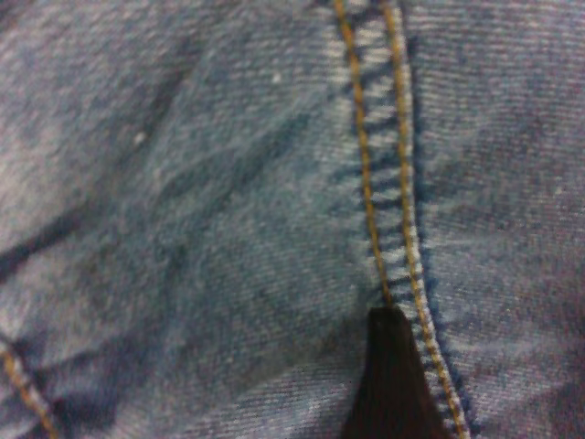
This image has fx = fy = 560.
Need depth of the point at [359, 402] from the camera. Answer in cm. About 8.8 centimetres.
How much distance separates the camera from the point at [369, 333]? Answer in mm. About 116 millimetres.
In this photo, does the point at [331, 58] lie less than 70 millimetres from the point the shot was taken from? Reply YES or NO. NO.
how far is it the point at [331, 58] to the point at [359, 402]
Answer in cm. About 6.8 centimetres.
